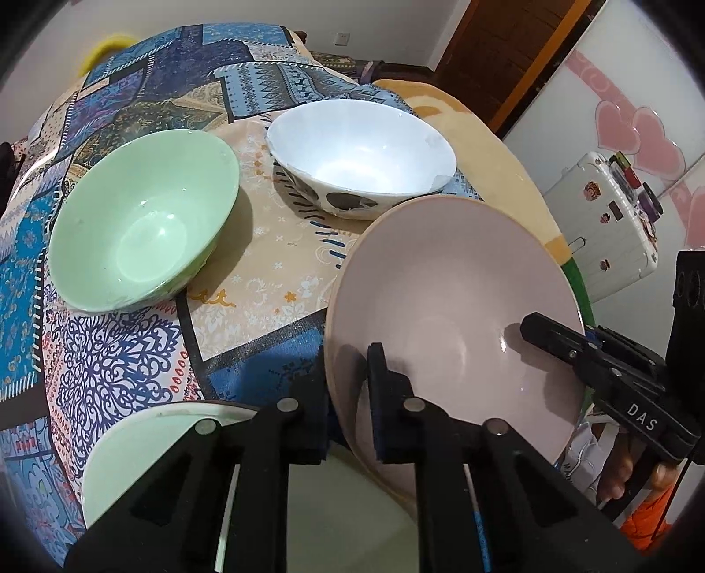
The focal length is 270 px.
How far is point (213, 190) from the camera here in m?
0.150

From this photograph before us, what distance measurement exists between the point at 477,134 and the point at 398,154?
110 mm

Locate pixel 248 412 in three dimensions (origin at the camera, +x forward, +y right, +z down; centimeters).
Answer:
(10.2, -4.5, 5.5)

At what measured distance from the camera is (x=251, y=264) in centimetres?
15.7

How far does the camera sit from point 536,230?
0.224 m

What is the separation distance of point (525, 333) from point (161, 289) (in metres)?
0.203

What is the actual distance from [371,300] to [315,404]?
58 mm

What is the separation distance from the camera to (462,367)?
0.493ft

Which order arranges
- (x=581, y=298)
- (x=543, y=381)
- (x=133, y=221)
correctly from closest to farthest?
(x=543, y=381) → (x=133, y=221) → (x=581, y=298)

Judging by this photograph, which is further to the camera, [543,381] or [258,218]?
[258,218]

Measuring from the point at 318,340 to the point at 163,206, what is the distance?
15.7cm

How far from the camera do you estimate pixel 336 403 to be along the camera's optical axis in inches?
3.44

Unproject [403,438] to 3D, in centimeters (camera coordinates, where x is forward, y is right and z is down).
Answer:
(6.7, 1.4, 4.3)

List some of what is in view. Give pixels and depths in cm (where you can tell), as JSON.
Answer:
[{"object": "white suitcase", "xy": [607, 221]}, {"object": "green bowl", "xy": [142, 228], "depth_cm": 15.6}, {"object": "wide pink plate", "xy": [454, 308], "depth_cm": 15.9}, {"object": "white bowl", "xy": [360, 150], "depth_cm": 22.7}, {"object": "patterned bedspread", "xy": [109, 353]}, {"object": "pale green plate", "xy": [139, 451]}]

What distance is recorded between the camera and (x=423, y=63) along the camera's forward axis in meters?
1.582

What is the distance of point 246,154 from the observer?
199 millimetres

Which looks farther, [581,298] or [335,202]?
[581,298]

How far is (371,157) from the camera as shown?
8.99 inches
